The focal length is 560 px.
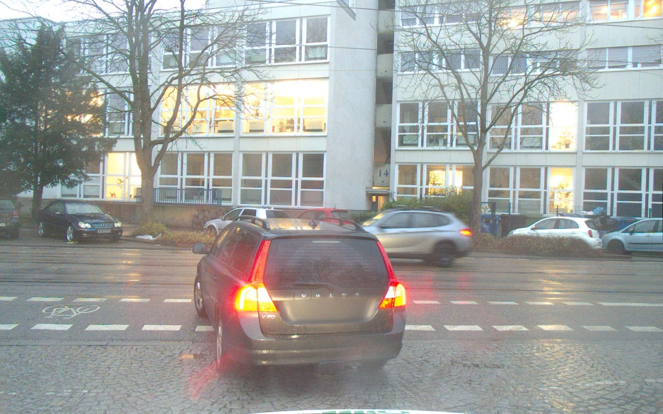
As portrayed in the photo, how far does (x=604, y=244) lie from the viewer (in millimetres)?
23318

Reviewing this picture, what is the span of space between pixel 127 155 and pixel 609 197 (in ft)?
94.6

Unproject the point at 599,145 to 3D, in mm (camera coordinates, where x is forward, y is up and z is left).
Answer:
(36869, 3645, -17338)

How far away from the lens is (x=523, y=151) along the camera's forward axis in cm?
3425

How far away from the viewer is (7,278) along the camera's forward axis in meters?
10.8

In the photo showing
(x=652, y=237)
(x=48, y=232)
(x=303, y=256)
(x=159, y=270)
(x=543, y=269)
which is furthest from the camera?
(x=652, y=237)

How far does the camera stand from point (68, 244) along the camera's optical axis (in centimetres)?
1904

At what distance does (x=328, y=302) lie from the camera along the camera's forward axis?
502 cm

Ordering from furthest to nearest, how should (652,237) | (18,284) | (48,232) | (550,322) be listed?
(652,237) → (48,232) → (18,284) → (550,322)

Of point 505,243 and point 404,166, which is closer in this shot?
point 505,243

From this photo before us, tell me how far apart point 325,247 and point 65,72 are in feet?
82.9

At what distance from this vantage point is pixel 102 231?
19430 mm

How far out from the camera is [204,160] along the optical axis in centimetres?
3756

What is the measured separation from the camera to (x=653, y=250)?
75.2 feet

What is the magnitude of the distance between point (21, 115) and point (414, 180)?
24.4 m

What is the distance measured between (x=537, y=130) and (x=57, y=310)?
35.7 metres

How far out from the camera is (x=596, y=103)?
111ft

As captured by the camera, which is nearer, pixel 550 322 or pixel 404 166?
pixel 550 322

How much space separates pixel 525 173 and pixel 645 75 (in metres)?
9.71

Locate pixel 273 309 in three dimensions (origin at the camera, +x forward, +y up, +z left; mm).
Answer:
(4893, -892, 555)

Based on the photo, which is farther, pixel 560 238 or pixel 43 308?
pixel 560 238

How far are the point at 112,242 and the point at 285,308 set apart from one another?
1754cm

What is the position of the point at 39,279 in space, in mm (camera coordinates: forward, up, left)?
(10866, -1412, 5793)
